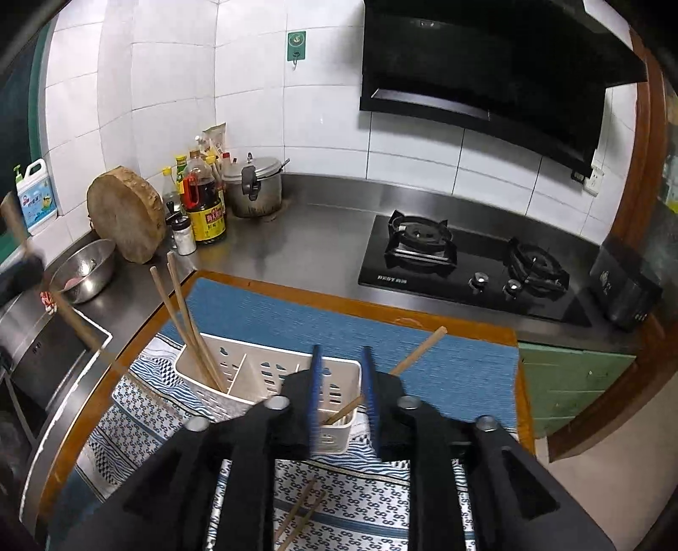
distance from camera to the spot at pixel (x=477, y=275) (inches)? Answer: 24.3 in
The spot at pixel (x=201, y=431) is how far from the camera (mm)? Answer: 63 mm
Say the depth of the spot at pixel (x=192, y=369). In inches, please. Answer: 10.1 in
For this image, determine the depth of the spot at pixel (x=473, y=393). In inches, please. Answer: 14.0 in
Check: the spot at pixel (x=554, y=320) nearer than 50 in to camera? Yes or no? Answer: yes
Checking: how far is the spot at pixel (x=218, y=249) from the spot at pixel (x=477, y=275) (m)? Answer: 0.737 m
